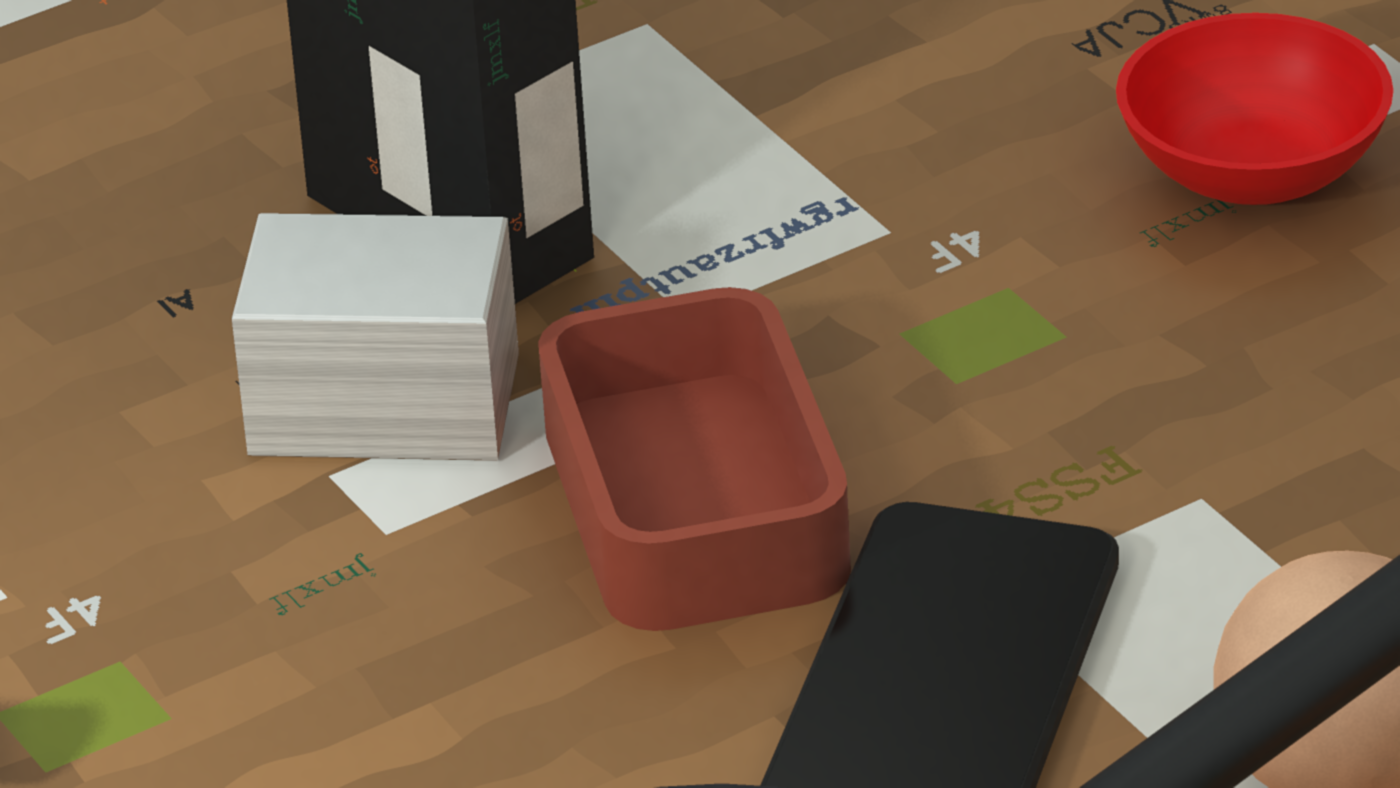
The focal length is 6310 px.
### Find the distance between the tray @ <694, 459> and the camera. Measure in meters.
1.75 m.

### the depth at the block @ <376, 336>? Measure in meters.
1.73 m.

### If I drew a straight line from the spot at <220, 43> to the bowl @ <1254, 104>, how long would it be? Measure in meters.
0.32 m.

